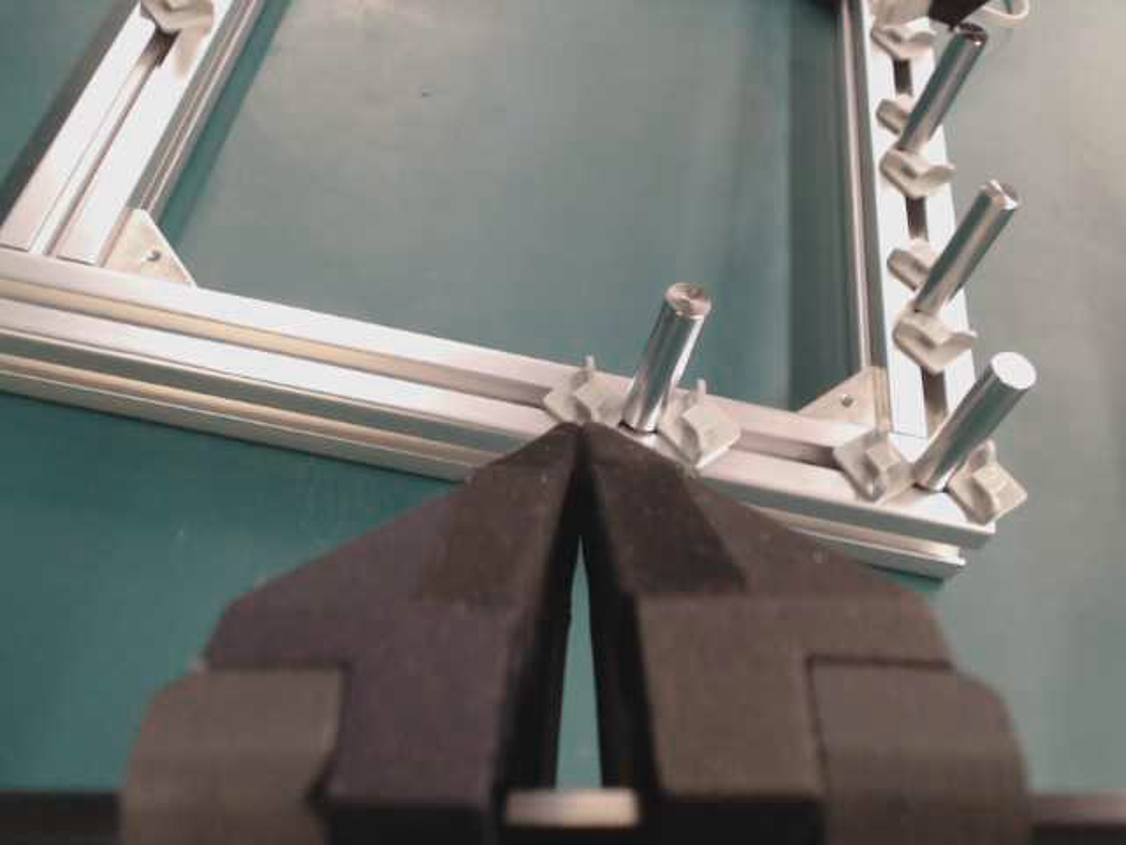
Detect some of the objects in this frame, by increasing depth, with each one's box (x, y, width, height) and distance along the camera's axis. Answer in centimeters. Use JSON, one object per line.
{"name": "silver metal rod", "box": [623, 283, 90, 148], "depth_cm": 28.4}
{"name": "silver metal rod", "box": [913, 352, 123, 139], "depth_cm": 29.0}
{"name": "aluminum profile frame", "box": [0, 0, 994, 577], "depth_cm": 31.0}
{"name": "silver metal rod", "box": [913, 181, 106, 134], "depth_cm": 33.1}
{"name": "silver metal rod", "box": [896, 23, 91, 130], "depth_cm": 38.4}

